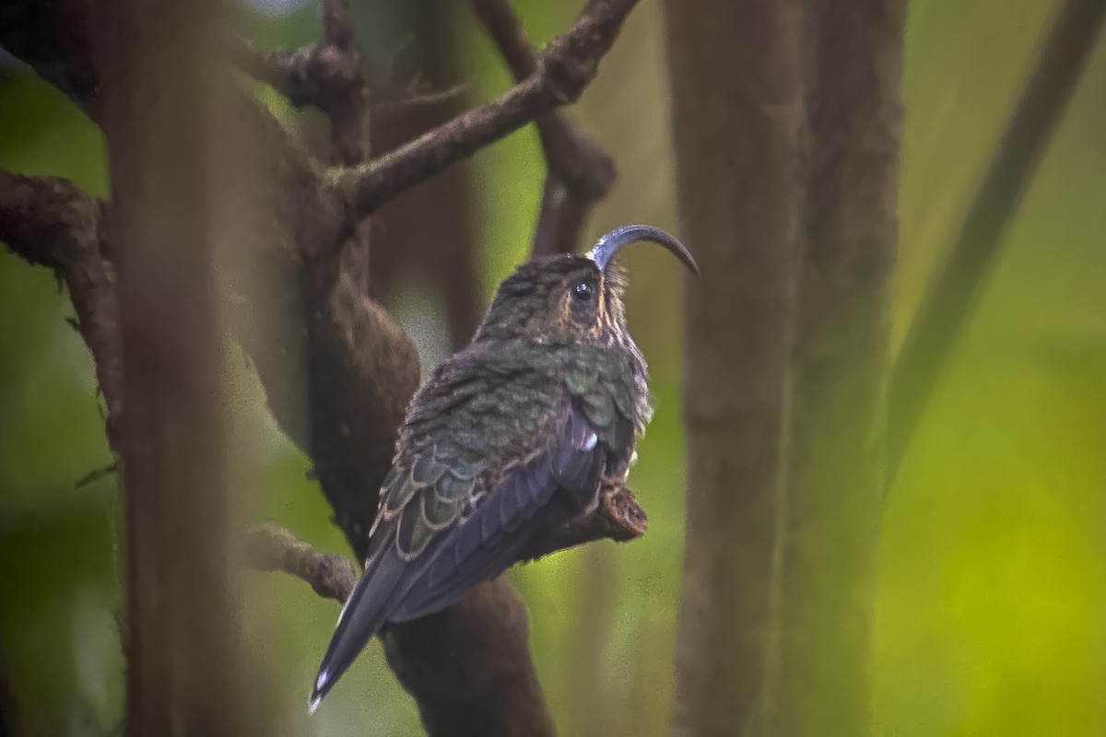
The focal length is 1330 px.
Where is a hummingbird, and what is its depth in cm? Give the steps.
Position in the image: (505, 441)
Opposite edges: (313, 709), (658, 228)
Size in the image = sqrt((658 - 313)^2 + (709 - 228)^2) = 592 px
Physical size ≈ 11.0 cm
Depth = focal length * physical size / size in the image = 1330 * 11.0 / 592 = 24.7 cm
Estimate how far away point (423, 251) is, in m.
0.257
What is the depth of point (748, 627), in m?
0.245
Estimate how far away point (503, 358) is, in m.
0.251
